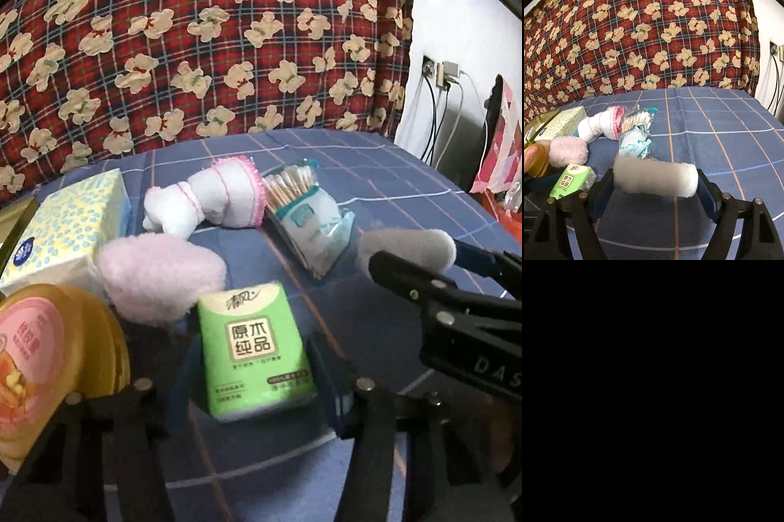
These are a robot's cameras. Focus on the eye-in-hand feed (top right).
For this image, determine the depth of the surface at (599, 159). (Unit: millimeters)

189 mm

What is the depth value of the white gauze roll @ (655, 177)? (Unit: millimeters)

95 mm

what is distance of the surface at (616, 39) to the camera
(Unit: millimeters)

340 mm

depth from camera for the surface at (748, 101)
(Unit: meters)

0.327 m

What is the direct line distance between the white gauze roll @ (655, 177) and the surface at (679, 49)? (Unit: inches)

17.5 in

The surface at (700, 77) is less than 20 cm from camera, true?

no

